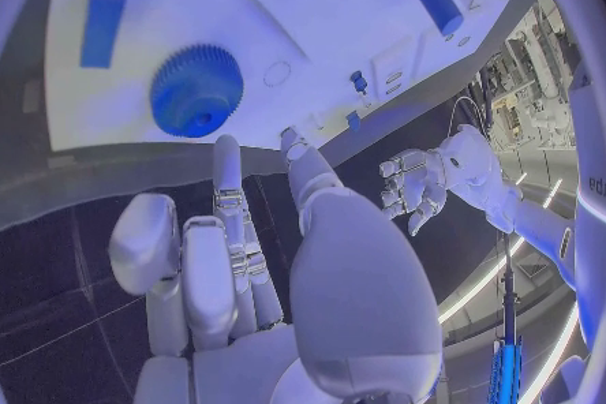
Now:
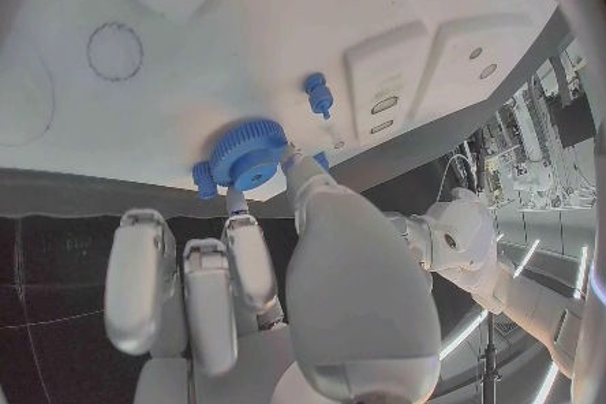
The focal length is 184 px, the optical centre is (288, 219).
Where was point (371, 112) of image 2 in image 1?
[386, 83]
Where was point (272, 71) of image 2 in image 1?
[337, 74]
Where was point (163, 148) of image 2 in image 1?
[273, 119]
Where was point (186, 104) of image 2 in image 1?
[296, 94]
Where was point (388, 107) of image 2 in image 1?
[396, 78]
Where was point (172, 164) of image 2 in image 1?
[272, 130]
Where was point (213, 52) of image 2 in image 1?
[316, 70]
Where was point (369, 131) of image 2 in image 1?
[385, 93]
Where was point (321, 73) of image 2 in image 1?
[359, 70]
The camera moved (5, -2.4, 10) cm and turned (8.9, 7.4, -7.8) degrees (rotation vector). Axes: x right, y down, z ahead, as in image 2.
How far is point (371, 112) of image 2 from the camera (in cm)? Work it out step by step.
Match in image 1: (386, 83)
Lens distortion: too large to triangulate
Depth: about 13.4 cm
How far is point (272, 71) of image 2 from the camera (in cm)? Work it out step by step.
Match in image 1: (337, 74)
Lens distortion: too large to triangulate
Depth: about 8.4 cm
